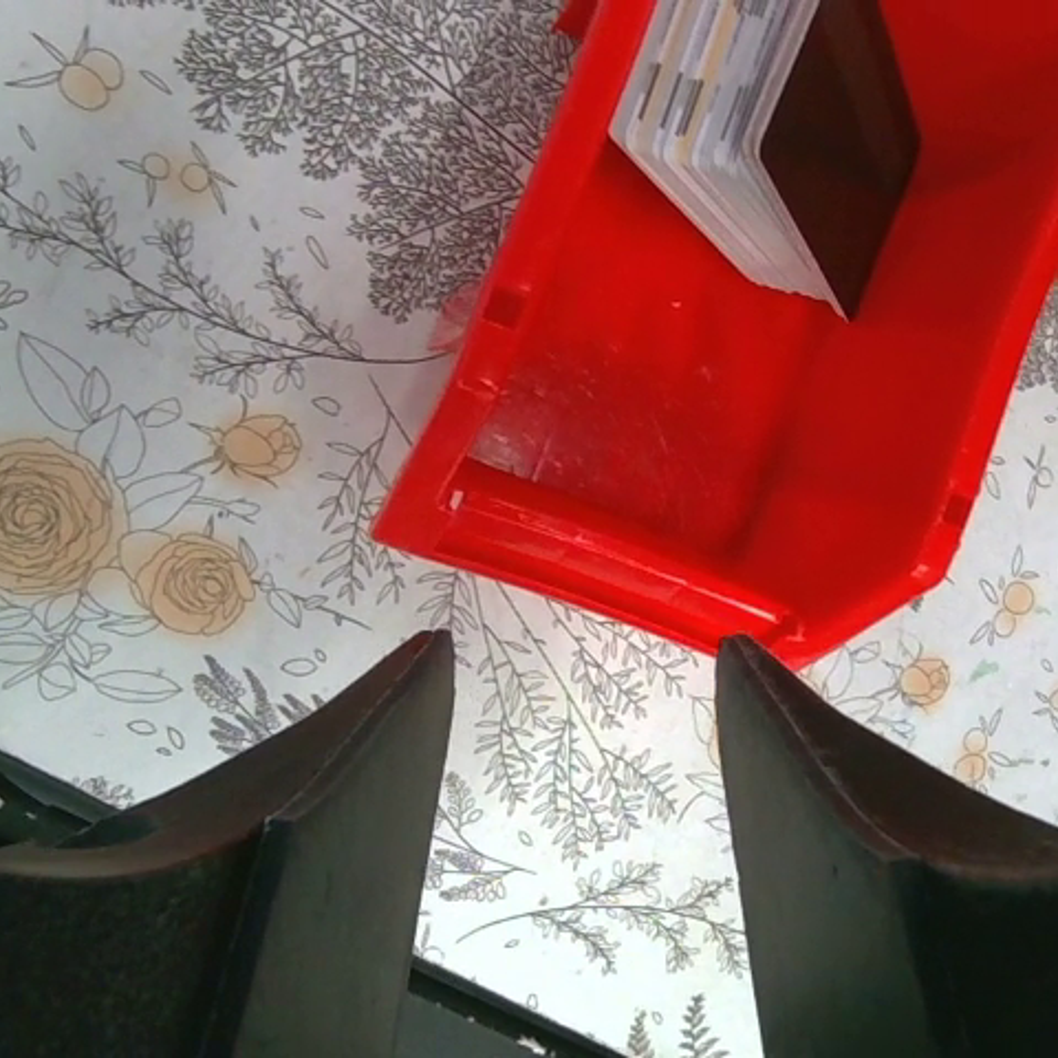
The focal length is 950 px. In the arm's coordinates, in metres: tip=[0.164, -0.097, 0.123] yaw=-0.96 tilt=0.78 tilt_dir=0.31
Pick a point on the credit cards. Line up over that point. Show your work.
Credit cards: pixel (735, 137)
Going straight down, the gripper lands at: (493, 571)
Offset right in the picture ≈ 0.051 m
Offset up in the picture ≈ 0.099 m
Picture right, in the arm's axes = (cos(yaw), sin(yaw)) = (cos(-0.96), sin(-0.96)) = (0.574, -0.819)
Picture up, in the arm's axes = (-sin(yaw), cos(yaw)) = (0.819, 0.574)
Move = offset right × picture right + offset up × picture up = 0.051 × (0.574, -0.819) + 0.099 × (0.819, 0.574) = (0.110, 0.015) m
Target = tip + move = (0.164, -0.097) + (0.110, 0.015) = (0.274, -0.082) m
Length of the move = √(0.110² + 0.015²) = 0.111 m
Already lined up (within 0.02 m)? 0.111 ≥ 0.02, so no
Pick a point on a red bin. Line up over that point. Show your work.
Red bin: pixel (697, 441)
Going straight down, the gripper lands at: (493, 571)
Offset right in the picture ≈ 0.066 m
Offset up in the picture ≈ 0.030 m
Picture right, in the arm's axes = (cos(yaw), sin(yaw)) = (cos(-0.96), sin(-0.96)) = (0.574, -0.819)
Picture up, in the arm's axes = (-sin(yaw), cos(yaw)) = (0.819, 0.574)
Move = offset right × picture right + offset up × picture up = 0.066 × (0.574, -0.819) + 0.030 × (0.819, 0.574) = (0.062, -0.037) m
Target = tip + move = (0.164, -0.097) + (0.062, -0.037) = (0.226, -0.134) m
Length of the move = √(0.062² + (-0.037)²) = 0.072 m
Already lined up (within 0.02 m)? 0.072 ≥ 0.02, so no
